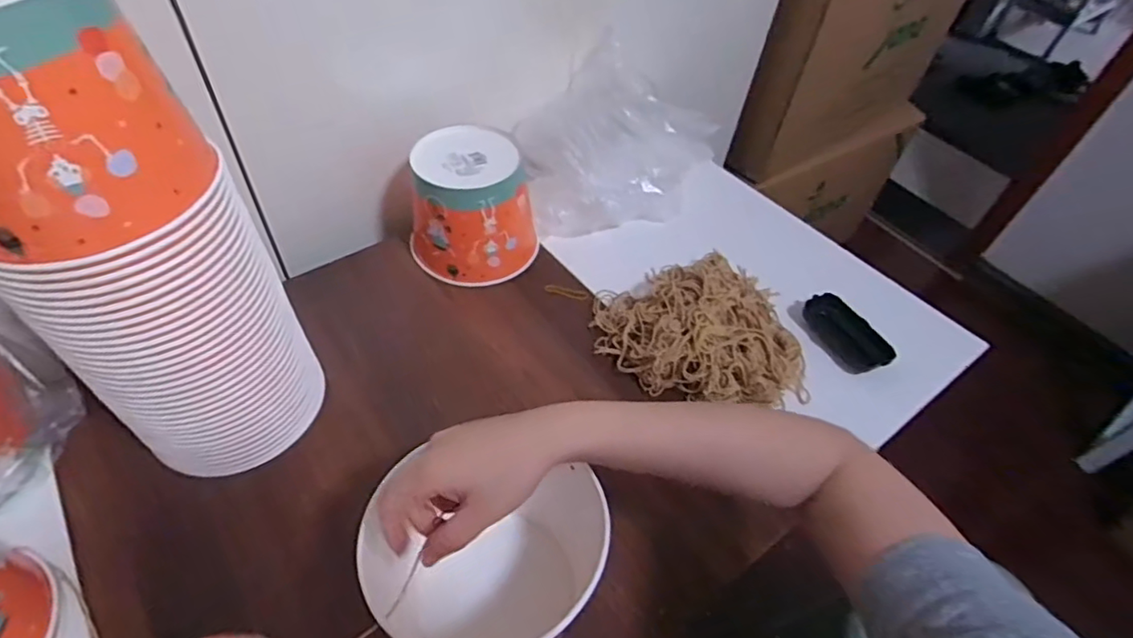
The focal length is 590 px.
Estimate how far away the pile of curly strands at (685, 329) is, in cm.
64.9
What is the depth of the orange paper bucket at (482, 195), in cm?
71.6
